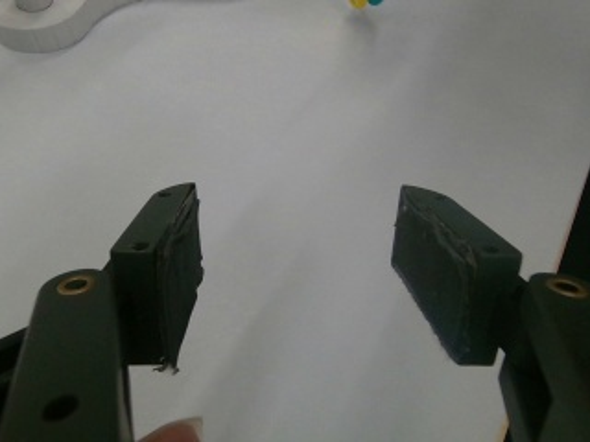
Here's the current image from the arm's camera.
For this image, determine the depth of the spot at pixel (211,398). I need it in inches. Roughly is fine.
Looks like 6 inches.
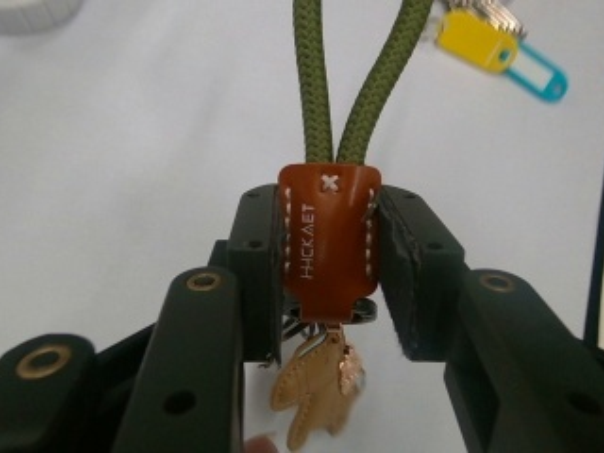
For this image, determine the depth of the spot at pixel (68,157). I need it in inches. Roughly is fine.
Looks like 7 inches.
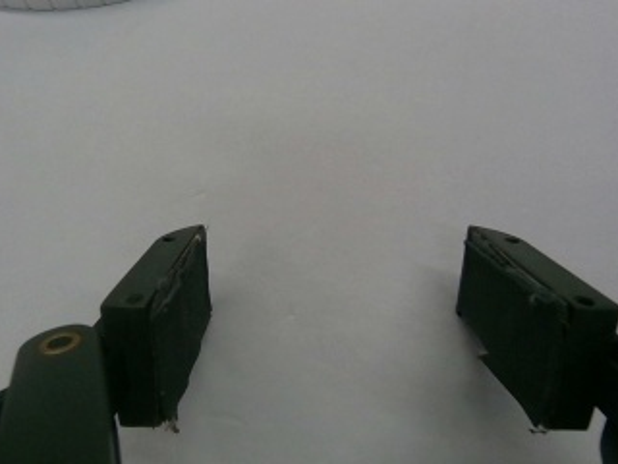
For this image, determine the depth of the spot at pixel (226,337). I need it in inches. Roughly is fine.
Looks like 4 inches.
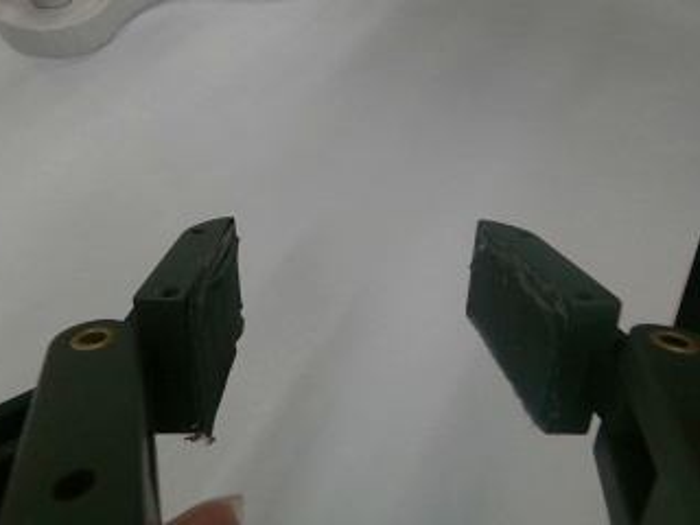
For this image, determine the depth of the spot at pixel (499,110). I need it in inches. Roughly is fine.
Looks like 10 inches.
